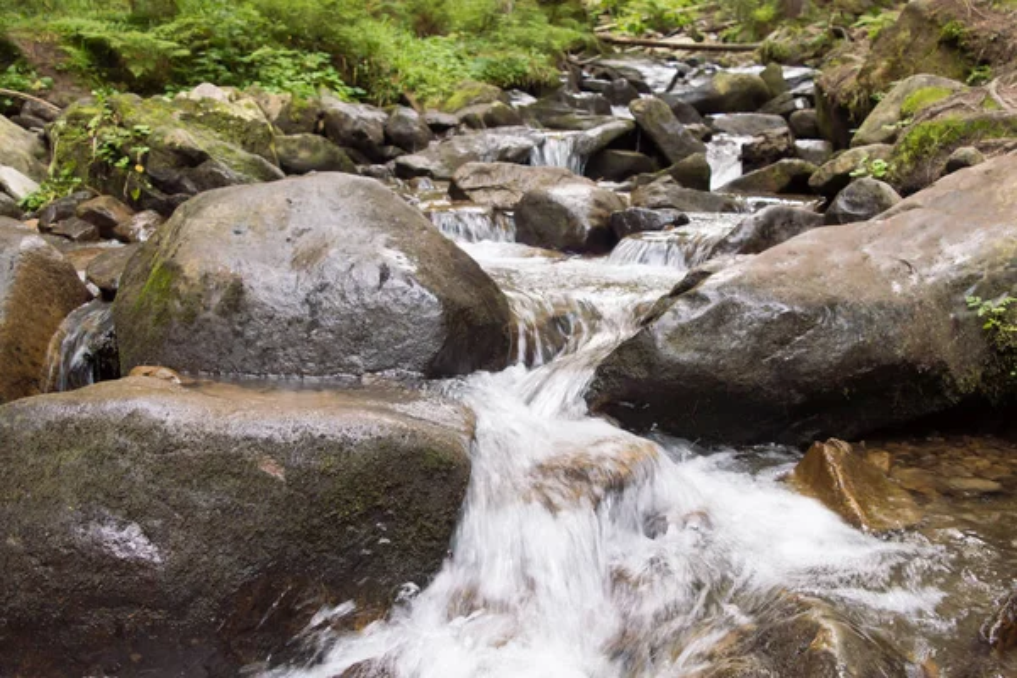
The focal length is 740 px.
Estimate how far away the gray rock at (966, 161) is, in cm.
612.9
